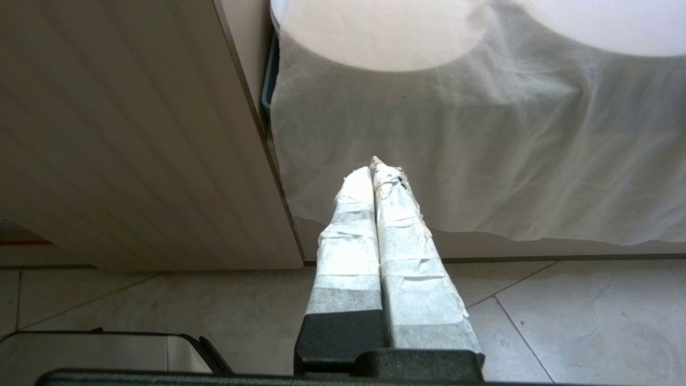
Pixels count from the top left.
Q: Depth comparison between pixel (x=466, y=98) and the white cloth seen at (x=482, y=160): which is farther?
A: white cloth seen at (x=482, y=160)
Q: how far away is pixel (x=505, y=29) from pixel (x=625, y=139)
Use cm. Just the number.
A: 18.1
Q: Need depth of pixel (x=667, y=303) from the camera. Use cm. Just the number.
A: 66.3
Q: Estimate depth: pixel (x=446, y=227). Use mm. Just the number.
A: 515
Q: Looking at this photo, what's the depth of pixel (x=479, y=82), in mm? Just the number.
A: 338
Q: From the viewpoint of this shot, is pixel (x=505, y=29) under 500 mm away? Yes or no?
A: yes
